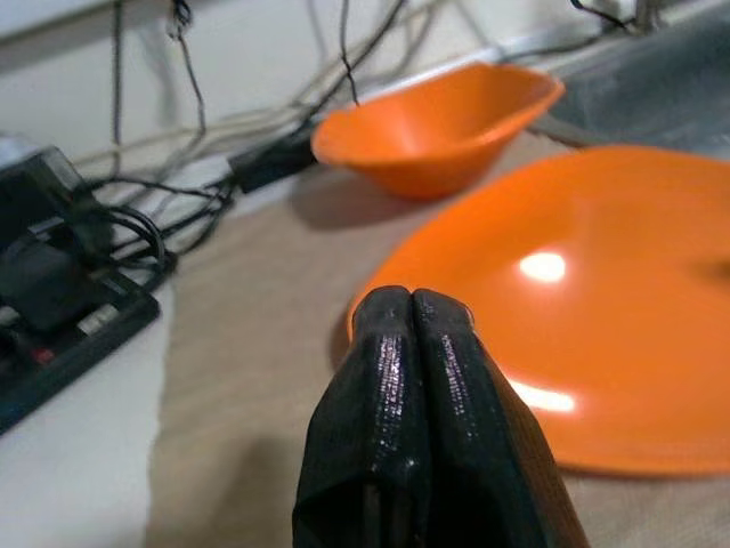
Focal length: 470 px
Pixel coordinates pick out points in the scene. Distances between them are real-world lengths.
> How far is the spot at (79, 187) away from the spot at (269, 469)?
I get 0.399 meters.
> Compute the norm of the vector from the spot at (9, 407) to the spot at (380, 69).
Straight line: 0.486 meters.
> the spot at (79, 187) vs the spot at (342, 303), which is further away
That's the spot at (79, 187).
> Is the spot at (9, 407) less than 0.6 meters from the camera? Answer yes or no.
yes
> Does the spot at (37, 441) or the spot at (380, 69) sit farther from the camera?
The spot at (380, 69) is more distant.
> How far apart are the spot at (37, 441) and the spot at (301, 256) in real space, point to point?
Just about 0.198 meters.
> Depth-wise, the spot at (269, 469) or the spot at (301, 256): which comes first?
The nearer one is the spot at (269, 469).
